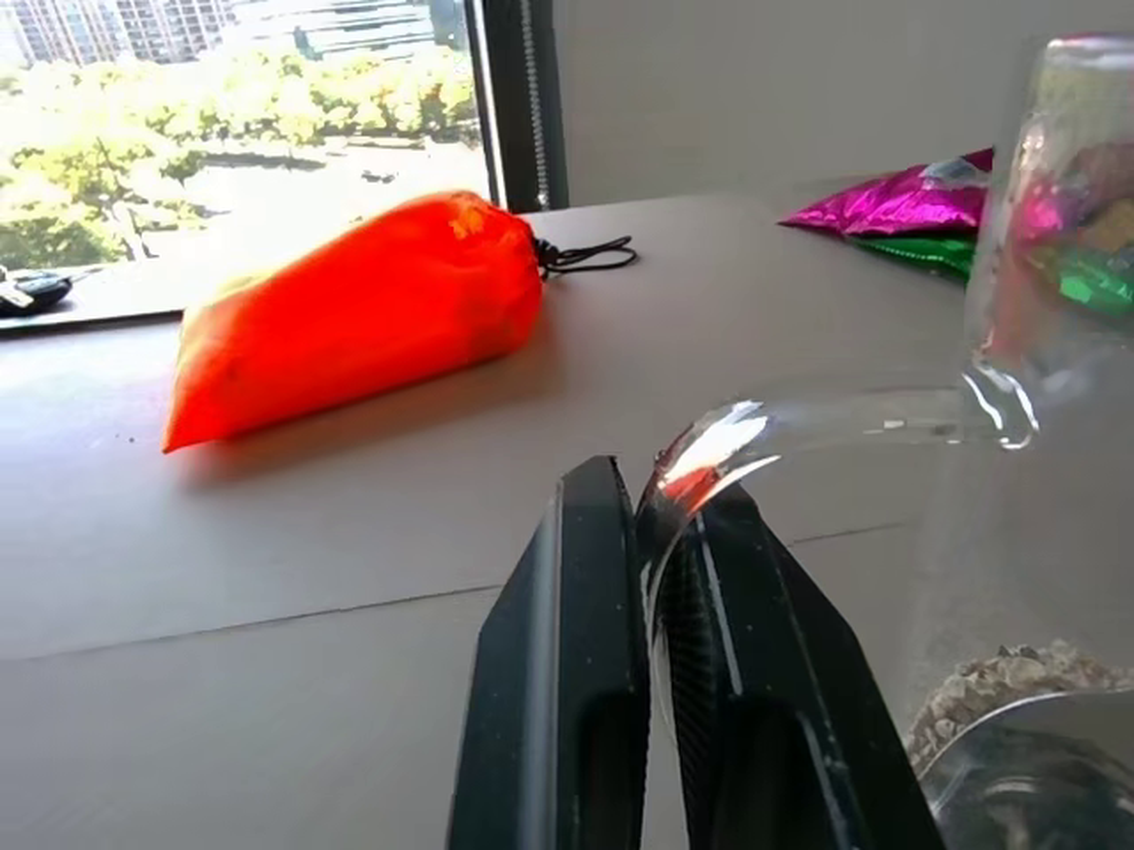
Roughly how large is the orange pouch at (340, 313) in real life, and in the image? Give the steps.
Actual size ~ 15.5 cm
Endpoints: (178, 362), (536, 254)
Size in the image = sqrt((536 - 178)**2 + (362 - 254)**2) = 374 px
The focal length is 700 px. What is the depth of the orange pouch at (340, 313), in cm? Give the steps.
Depth = focal length * actual size / size in the image = 700 * 15.5 / 374 = 29.0 cm
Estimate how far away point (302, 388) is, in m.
0.263
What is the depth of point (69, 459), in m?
0.284
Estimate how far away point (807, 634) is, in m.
0.065
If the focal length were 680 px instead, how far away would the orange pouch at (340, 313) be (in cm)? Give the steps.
Depth = focal length * actual size / size in the image = 680 * 15.5 / 374 = 28.2 cm
